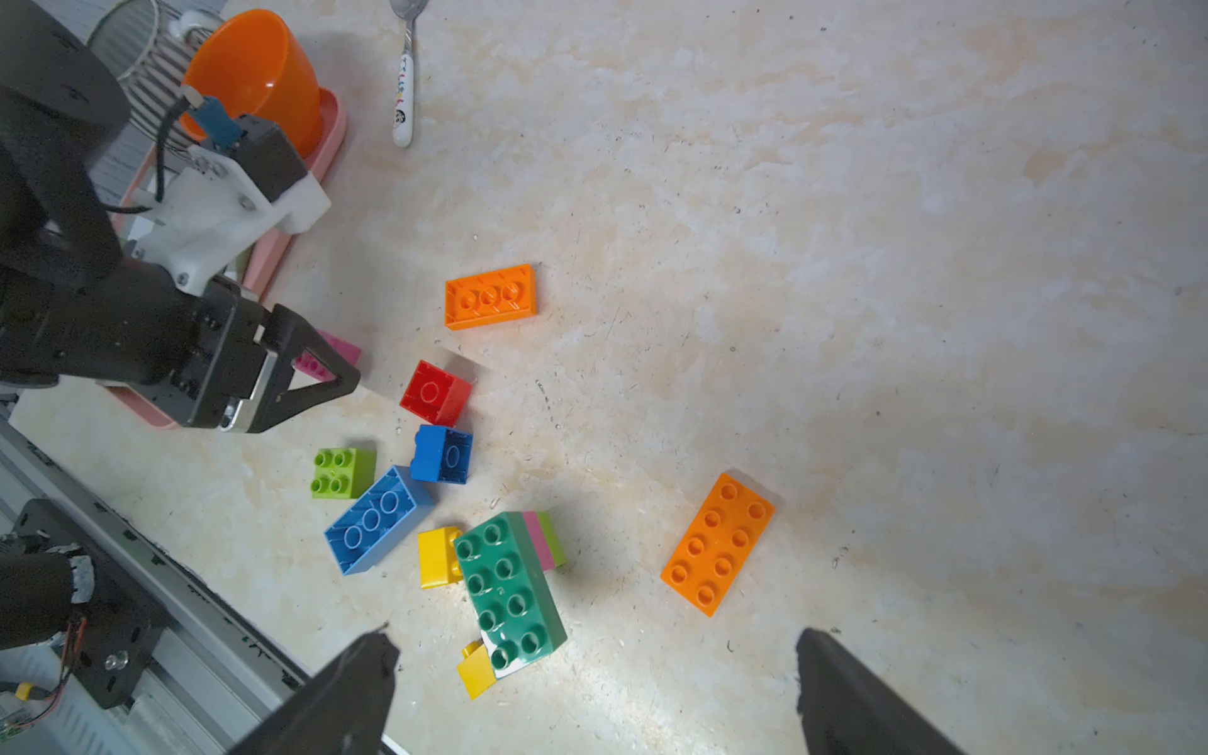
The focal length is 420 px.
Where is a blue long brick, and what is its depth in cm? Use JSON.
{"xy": [378, 520], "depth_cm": 26.6}
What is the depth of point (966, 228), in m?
0.23
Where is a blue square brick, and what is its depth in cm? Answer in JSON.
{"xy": [443, 453], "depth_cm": 25.8}
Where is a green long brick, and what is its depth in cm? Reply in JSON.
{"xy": [509, 582], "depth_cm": 19.9}
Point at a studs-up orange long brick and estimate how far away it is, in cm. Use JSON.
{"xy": [717, 543], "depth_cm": 22.0}
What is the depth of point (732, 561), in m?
0.22
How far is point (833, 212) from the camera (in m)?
0.25
